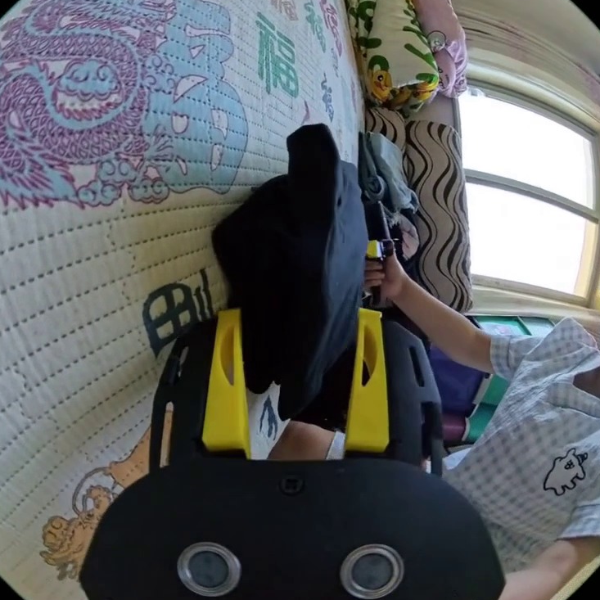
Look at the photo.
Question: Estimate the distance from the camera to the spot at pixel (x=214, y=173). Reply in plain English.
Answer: From where the picture was taken, the spot at pixel (x=214, y=173) is about 0.120m away.

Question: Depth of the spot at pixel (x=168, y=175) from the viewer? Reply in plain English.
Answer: The range from the camera to the spot at pixel (x=168, y=175) is 0.091m.

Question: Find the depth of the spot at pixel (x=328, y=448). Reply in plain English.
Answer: In this image, the depth of the spot at pixel (x=328, y=448) is roughly 0.399m.

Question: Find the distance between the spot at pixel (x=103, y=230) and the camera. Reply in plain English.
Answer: Looking through the camera, the spot at pixel (x=103, y=230) is about 0.068m away.

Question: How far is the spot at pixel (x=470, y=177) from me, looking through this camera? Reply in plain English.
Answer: Looking through the camera, the spot at pixel (x=470, y=177) is about 1.098m away.

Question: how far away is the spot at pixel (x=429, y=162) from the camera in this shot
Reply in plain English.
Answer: The spot at pixel (x=429, y=162) has a depth from the camera of 0.832m.

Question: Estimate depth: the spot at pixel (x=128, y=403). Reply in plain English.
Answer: Looking through the camera, the spot at pixel (x=128, y=403) is about 0.085m away.

